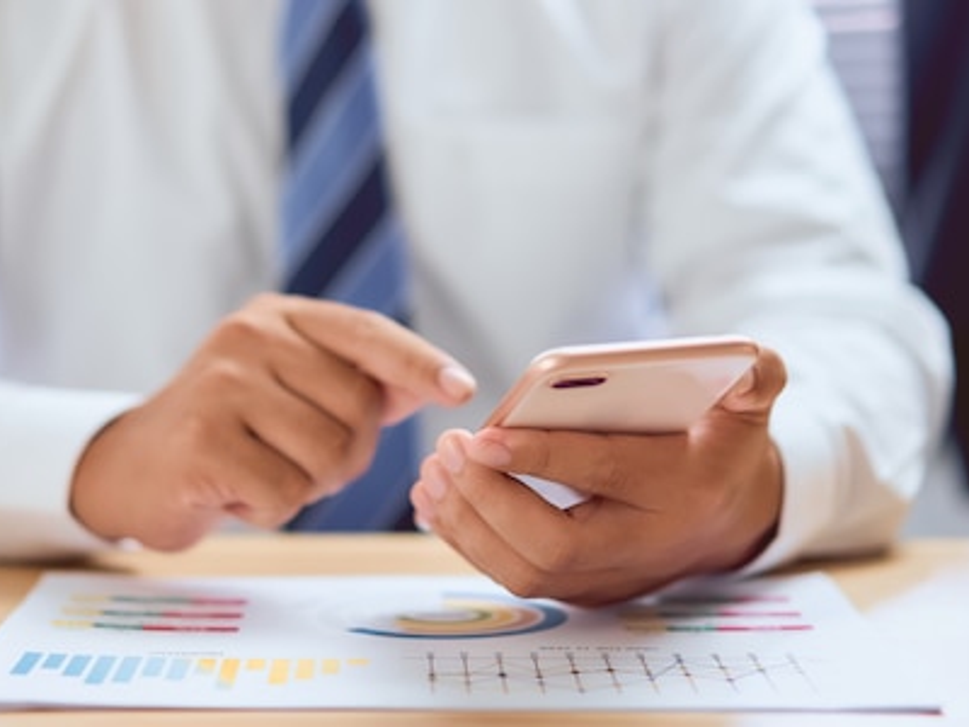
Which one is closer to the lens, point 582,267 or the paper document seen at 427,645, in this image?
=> paper document seen at 427,645
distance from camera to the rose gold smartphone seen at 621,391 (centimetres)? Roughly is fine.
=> 76
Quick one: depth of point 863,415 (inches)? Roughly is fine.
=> 38
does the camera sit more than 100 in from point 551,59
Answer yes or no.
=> No.
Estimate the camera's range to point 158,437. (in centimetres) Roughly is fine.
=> 89
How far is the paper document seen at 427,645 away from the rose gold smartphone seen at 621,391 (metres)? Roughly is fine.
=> 0.10
